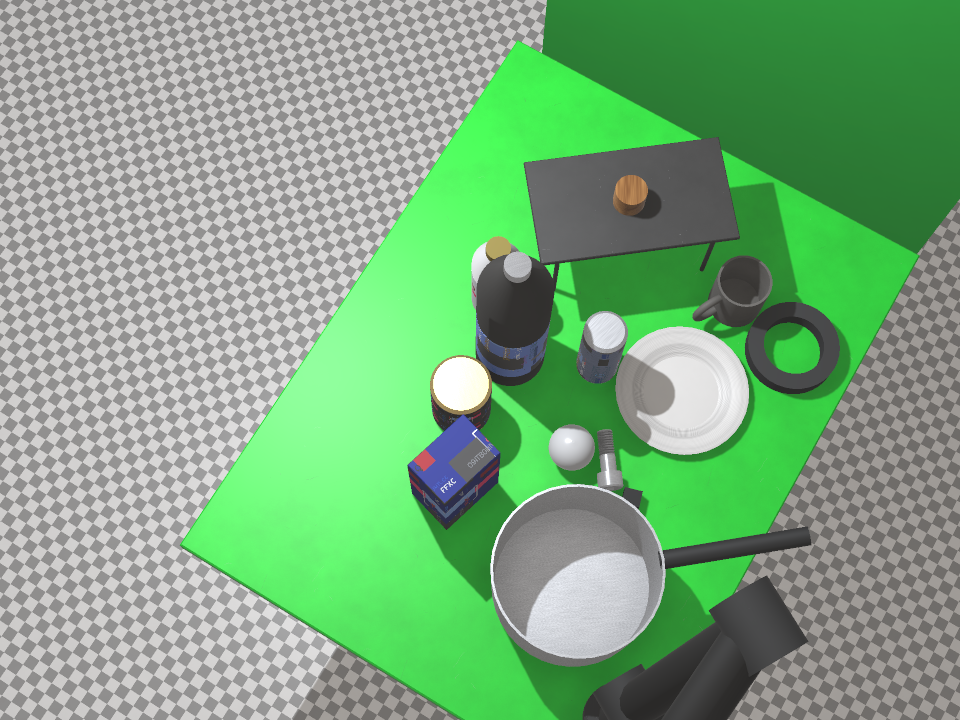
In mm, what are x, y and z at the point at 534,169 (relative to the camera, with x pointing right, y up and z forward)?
(67, 234, 1829)

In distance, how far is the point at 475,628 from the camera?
5.883 ft

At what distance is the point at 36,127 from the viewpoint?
277.8 centimetres

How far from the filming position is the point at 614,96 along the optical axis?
2009 mm

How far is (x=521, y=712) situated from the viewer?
5.787 ft

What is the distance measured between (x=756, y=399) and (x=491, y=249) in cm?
40.1

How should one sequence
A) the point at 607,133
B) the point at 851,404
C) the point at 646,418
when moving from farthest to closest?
the point at 851,404
the point at 607,133
the point at 646,418

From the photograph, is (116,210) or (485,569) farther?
(116,210)

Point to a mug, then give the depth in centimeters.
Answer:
(737, 292), 192.1 centimeters

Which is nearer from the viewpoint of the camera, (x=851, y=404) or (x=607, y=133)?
(x=607, y=133)

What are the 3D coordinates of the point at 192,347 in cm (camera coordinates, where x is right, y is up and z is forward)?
(-51.1, 2.2, 265.0)

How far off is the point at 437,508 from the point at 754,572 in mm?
956

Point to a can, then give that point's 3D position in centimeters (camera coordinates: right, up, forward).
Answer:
[461,391], at (-2.2, -3.7, 176.8)

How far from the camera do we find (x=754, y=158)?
217.9 cm

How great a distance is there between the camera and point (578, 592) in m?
1.803

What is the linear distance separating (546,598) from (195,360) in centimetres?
106.5

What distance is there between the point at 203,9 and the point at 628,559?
5.106 feet

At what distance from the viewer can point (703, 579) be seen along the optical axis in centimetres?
181.3

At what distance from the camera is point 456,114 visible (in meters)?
2.792
